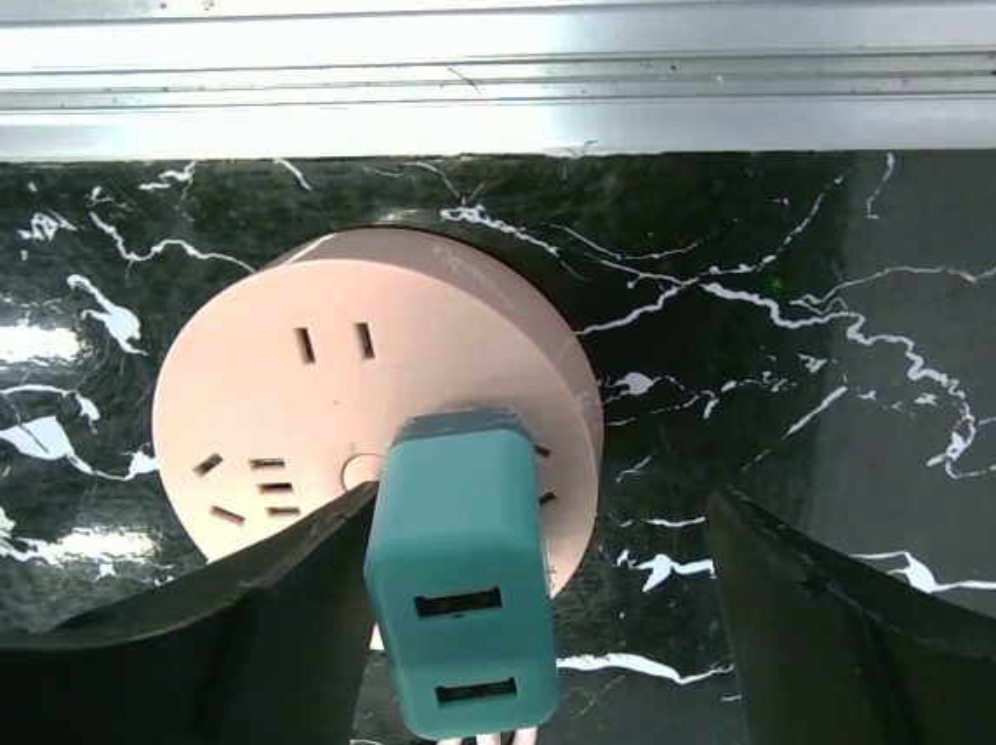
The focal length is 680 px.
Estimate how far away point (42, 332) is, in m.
0.173
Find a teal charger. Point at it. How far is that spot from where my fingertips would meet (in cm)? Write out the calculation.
Where the fingertips would meet: pixel (550, 507), depth ~ 14.9 cm
Teal charger: pixel (454, 570), depth ~ 10.6 cm
Ahead = object depth - fingertip depth = 10.6 - 14.9 = -4.3 cm
Right of the fingertips ~ -1.4 cm
Down from the fingertips ~ 0.4 cm
Straight-line distance = sqrt(ahead**2 + right**2 + down**2) = sqrt((-4.3)**2 + (-1.4)**2 + 0.4**2) = 4.5 cm
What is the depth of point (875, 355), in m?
0.158
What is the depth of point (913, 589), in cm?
9.1
